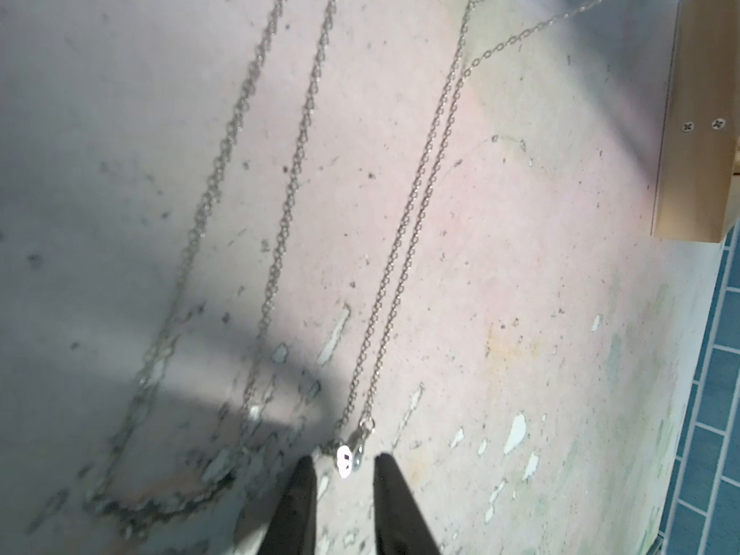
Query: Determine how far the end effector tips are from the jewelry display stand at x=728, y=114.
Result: That's about 31.3 centimetres.
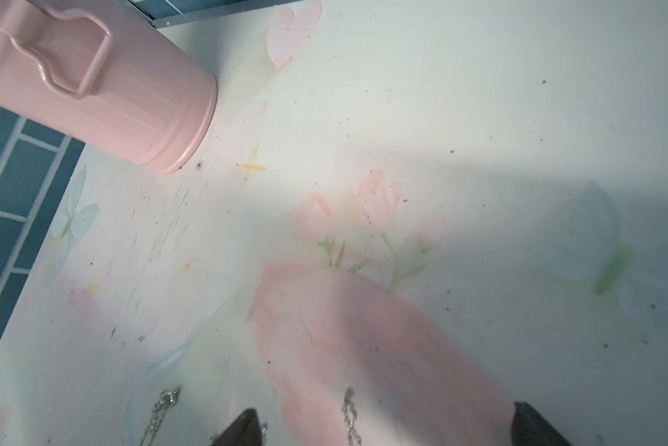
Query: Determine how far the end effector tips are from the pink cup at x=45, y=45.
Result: That's about 23.7 centimetres.
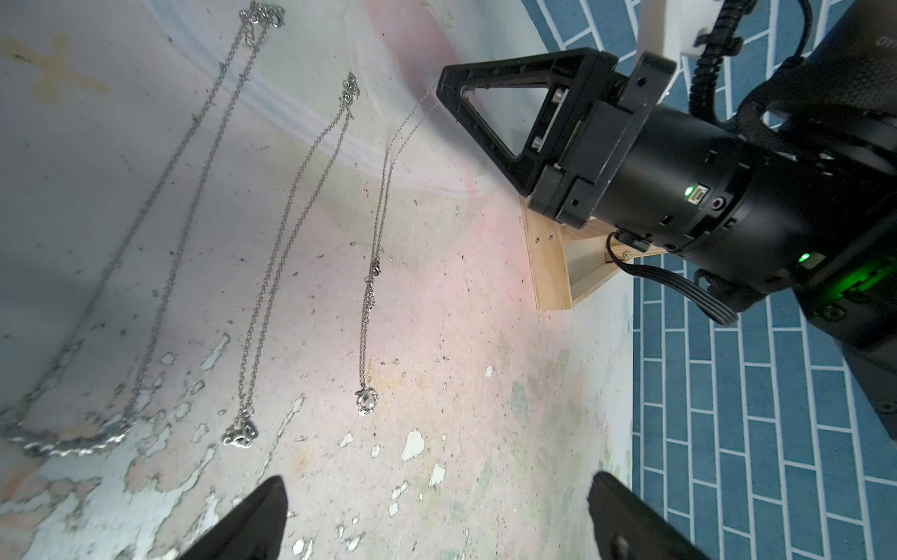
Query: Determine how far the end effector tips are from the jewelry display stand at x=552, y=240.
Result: That's about 28.5 centimetres.
